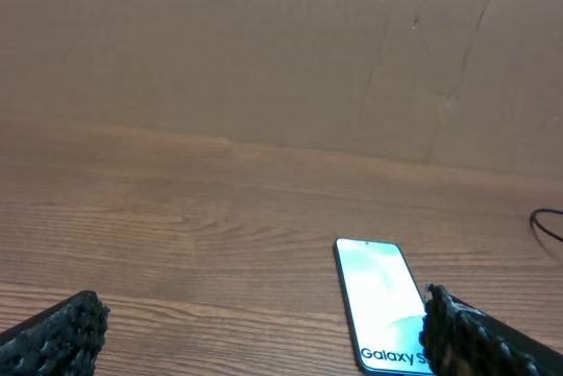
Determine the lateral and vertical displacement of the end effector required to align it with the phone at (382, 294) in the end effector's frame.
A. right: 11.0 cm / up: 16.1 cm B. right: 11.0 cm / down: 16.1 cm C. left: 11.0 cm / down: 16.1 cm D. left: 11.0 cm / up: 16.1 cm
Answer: B. right: 11.0 cm / down: 16.1 cm
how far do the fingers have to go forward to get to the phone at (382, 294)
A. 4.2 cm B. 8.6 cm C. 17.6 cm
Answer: C. 17.6 cm
